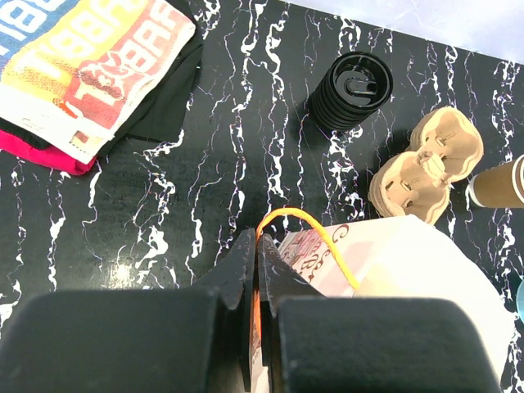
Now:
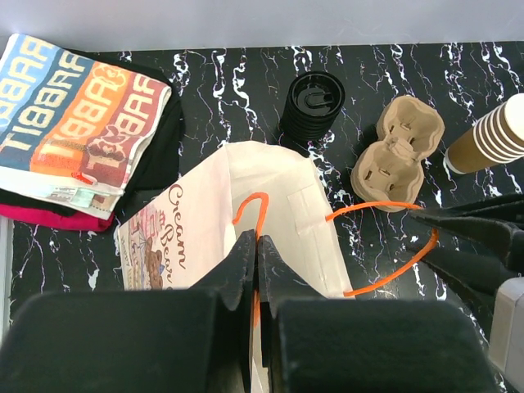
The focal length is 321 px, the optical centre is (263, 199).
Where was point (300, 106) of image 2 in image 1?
[339, 89]
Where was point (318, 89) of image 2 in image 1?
[363, 75]
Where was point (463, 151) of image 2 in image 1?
[493, 185]
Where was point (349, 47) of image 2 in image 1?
[402, 35]
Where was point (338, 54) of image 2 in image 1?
[389, 40]
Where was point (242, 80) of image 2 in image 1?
[278, 41]
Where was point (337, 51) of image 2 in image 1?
[389, 37]
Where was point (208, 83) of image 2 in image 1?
[238, 33]
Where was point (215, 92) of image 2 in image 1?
[244, 47]
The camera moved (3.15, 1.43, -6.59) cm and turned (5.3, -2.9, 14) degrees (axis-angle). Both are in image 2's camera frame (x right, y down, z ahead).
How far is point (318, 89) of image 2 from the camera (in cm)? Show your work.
Match in image 1: (363, 75)
Lens distortion: small
Without the rotation = (363, 75) rotated by (-5.3, 2.9, -14) degrees = (348, 84)
Shift in x = 348 - 318 = 30 px
Pixels from centre = 348 - 263 = 85 px
Depth = (focal length * move right - pixels from centre * move ahead) / shift = (321 * 3.15 - 85 * (-6.59)) / 30 = (1011.15 - (-560.15)) / 30 = 1571.3 / 30 = 52.4 cm
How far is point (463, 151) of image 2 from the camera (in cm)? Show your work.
Match in image 1: (493, 185)
Lens distortion: small
Without the rotation = (493, 185) rotated by (-5.3, 2.9, -14) degrees = (509, 156)
Shift in x = 509 - 463 = 46 px
Pixels from centre = 509 - 263 = 246 px
Depth = (focal length * move right - pixels from centre * move ahead) / shift = (321 * 3.15 - 246 * (-6.59)) / 46 = (1011.15 - (-1621.14)) / 46 = 2632.29 / 46 = 57.2 cm
